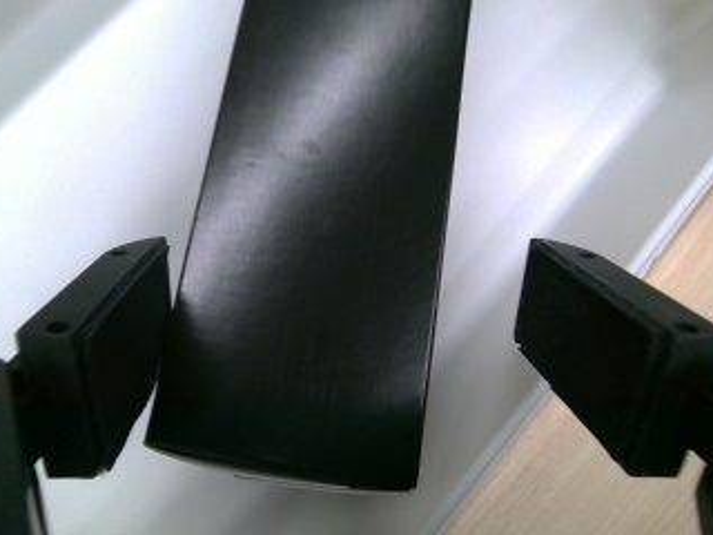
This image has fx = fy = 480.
distance pixel <52, 67> and the box located at <333, 224>
(A) 6.7 centimeters
(B) 25.0 centimeters
(C) 48.3 centimeters
(D) 13.0 centimeters
(D) 13.0 centimeters
distance pixel <404, 279> and pixel <337, 141>
(A) 1.2 centimeters
(B) 3.2 centimeters
(C) 1.9 centimeters
(D) 0.7 centimeters
(B) 3.2 centimeters
distance pixel <99, 152> and pixel <444, 395>
(A) 3.3 centimeters
(B) 6.6 centimeters
(C) 13.2 centimeters
(D) 26.3 centimeters
(C) 13.2 centimeters
distance pixel <404, 386> and pixel <179, 141>
(A) 21.2 centimeters
(B) 40.2 centimeters
(C) 5.9 centimeters
(D) 11.2 centimeters
(D) 11.2 centimeters
Give me the depth of the box located at <333, 224>.
(A) 19.0 centimeters
(B) 36.8 centimeters
(C) 9.8 centimeters
(D) 5.1 centimeters
(C) 9.8 centimeters
Which is further into the scene, pixel <404, 386> or pixel <179, 141>?
(A) pixel <179, 141>
(B) pixel <404, 386>
(A) pixel <179, 141>
Say the depth of pixel <444, 395>.
(A) 13.9 centimeters
(B) 3.1 centimeters
(C) 6.6 centimeters
(A) 13.9 centimeters
